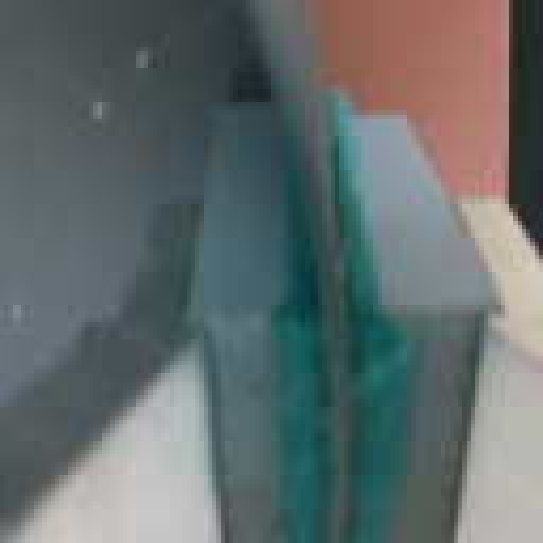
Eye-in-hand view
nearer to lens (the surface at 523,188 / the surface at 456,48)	The surface at 456,48
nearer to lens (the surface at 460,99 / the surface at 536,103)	The surface at 460,99
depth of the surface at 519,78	13.5 cm
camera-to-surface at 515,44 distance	13.1 cm
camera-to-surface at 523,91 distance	13.6 cm
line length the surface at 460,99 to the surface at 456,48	0.8 cm
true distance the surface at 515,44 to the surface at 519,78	0.7 cm
